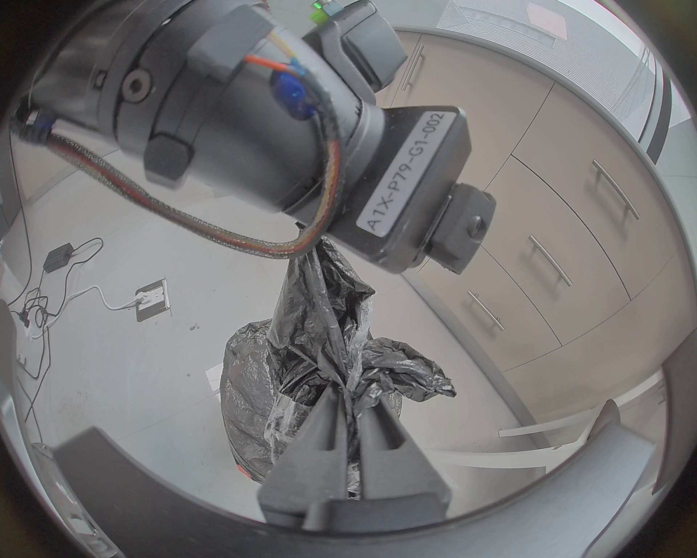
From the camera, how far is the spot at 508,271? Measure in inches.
~15.6 inches
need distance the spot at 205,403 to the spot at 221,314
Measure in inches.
~9.3 inches
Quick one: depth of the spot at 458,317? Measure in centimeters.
~56.2 centimeters
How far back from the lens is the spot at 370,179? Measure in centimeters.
~5.0 centimeters
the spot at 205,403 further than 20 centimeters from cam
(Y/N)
Y
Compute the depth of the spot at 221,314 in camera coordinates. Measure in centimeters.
~45.9 centimeters
